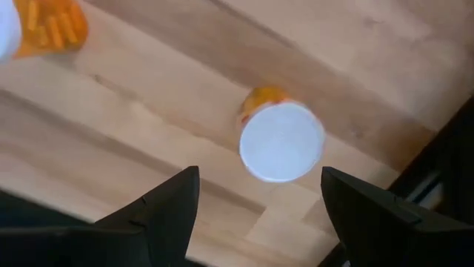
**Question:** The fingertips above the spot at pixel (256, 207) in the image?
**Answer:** Yep

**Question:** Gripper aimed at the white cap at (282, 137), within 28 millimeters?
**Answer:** Yep

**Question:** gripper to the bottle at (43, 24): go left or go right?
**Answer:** Left

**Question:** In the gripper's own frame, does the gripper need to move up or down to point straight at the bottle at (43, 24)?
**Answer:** Up

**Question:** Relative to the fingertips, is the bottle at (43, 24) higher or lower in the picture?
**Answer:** Higher

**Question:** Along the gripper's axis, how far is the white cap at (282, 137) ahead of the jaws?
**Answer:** 24 millimeters

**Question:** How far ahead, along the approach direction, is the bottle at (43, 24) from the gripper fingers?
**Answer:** 69 millimeters

